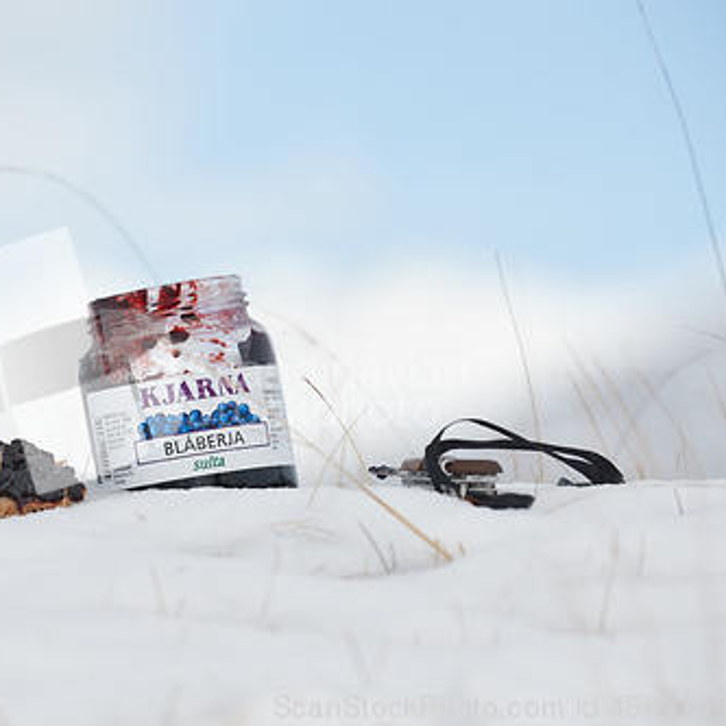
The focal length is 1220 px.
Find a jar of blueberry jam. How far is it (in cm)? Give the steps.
Pixel: (184, 391)
Edges: (114, 295), (258, 487)
Size in pixels = √((258 − 114)² + (487 − 295)²) = 240 px
Actual size ≈ 10.2 cm
Distance = focal length × actual size ÷ size in pixels = 1220 × 10.2 ÷ 240 = 51.9 cm
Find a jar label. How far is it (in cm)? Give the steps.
Pixel: (188, 426)
Edges: (94, 439), (284, 415)
Size in pixels = √((284 − 94)² + (439 − 415)²) = 192 px
Actual size ≈ 8.1 cm
Distance = focal length × actual size ÷ size in pixels = 1220 × 8.1 ÷ 192 = 51.5 cm
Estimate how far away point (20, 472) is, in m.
0.513
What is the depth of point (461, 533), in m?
0.407
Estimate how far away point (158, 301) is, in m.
0.534
